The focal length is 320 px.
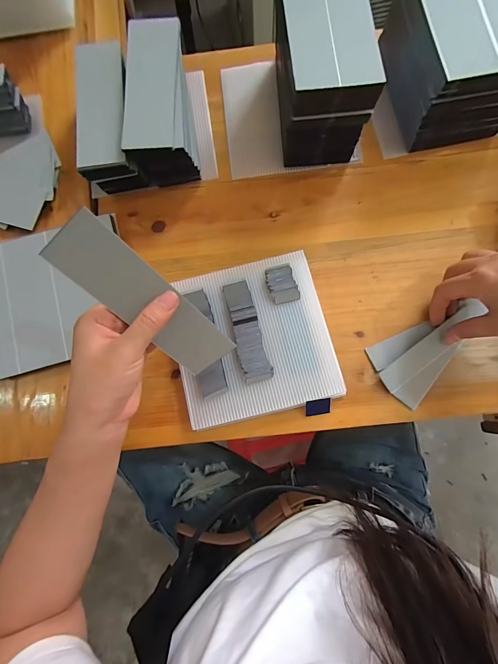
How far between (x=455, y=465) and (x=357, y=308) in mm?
1015

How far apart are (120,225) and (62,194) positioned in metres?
0.080

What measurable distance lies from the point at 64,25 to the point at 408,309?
0.570m

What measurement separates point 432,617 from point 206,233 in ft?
1.250

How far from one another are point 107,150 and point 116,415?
0.274m

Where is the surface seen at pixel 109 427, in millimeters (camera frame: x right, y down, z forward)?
(-108, 73, 244)

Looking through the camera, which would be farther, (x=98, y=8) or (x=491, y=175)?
(x=98, y=8)

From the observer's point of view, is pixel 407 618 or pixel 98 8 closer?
pixel 407 618

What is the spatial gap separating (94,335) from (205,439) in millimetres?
160

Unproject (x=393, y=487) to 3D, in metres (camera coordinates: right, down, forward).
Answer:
(0.239, 0.257, 0.521)

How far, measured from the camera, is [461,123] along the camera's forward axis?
34.9cm

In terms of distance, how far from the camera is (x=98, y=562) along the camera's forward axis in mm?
1050

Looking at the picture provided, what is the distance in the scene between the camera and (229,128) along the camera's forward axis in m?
0.395

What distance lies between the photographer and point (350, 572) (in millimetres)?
237

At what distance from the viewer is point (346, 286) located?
354mm

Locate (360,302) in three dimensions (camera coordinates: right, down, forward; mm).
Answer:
(123, -32, 350)

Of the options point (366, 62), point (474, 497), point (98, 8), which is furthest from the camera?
point (474, 497)

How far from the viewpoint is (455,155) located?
1.238 ft

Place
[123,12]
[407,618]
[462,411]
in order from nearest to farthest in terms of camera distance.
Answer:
1. [407,618]
2. [462,411]
3. [123,12]

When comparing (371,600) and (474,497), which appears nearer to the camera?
(371,600)

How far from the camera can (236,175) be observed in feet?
1.266

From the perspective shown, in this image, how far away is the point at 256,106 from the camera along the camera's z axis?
39.4 centimetres

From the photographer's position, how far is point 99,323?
0.808 feet
